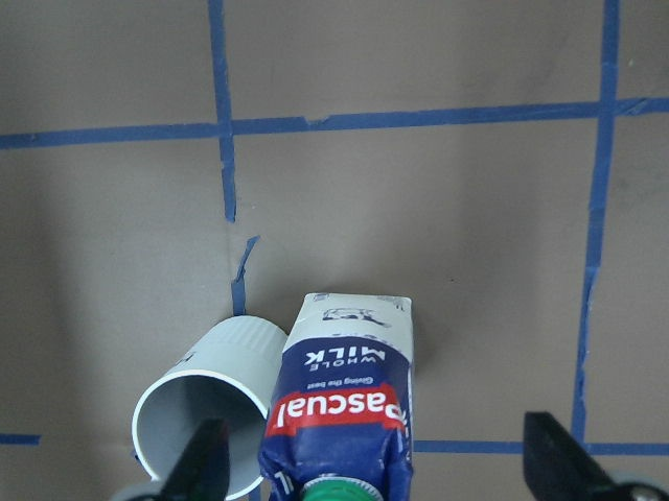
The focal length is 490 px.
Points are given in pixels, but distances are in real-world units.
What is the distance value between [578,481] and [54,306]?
373 millimetres

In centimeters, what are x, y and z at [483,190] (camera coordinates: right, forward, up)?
(9.6, 32.0, 4.0)

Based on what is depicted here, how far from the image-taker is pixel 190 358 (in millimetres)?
287

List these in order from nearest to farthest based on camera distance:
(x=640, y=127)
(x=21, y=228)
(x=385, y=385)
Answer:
1. (x=385, y=385)
2. (x=640, y=127)
3. (x=21, y=228)

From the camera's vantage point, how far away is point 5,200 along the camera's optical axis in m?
0.35

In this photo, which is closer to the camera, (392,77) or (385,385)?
(385,385)

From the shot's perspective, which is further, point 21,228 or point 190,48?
point 21,228

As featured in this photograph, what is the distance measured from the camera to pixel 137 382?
1.236 ft

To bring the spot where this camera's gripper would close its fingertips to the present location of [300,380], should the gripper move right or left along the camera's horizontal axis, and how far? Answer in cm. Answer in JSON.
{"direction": "left", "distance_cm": 2.7}

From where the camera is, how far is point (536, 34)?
0.971 feet

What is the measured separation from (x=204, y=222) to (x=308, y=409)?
19.5cm

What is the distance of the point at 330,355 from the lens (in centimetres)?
21.8

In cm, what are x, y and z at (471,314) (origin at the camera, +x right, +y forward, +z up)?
(9.4, 33.9, -4.5)

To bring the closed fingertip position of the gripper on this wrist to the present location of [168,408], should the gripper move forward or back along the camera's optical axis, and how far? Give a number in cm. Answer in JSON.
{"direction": "forward", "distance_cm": 13.3}

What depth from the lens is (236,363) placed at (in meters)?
0.28

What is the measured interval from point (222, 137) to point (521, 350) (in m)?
0.25

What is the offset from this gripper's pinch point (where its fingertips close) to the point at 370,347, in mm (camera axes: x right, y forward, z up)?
(4, 63, 13)

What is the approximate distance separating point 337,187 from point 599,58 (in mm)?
180

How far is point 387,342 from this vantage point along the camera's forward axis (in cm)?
23.7

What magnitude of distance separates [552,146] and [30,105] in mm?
352

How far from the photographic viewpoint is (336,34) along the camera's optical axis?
0.31 meters

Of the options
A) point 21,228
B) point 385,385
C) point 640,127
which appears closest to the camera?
point 385,385

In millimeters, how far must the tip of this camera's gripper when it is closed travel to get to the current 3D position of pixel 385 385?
33

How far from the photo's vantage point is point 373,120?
316 mm

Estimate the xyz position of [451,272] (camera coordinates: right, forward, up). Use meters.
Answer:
(0.078, 0.334, -0.015)

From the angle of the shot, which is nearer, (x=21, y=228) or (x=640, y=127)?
(x=640, y=127)

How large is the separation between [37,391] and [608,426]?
1.434ft
